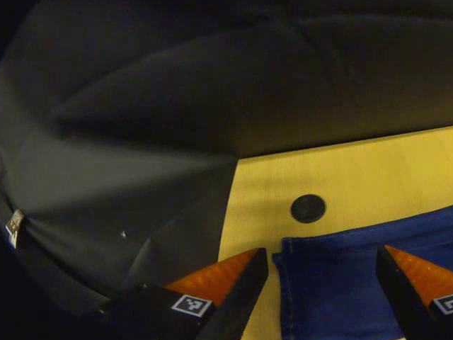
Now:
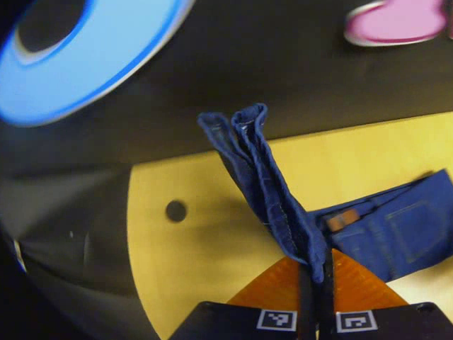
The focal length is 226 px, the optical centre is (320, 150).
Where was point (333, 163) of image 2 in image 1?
out of view
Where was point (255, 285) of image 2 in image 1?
on the gripper
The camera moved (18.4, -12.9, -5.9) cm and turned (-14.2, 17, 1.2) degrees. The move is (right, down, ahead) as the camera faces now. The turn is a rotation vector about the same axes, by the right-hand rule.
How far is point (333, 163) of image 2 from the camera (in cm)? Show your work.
In image 1: out of view, so can't triangulate
Depth by eye ≈ 46.8 cm
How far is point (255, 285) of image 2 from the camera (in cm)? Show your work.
In image 1: it moves with the camera, so can't triangulate
Depth by eye ≈ 9.0 cm
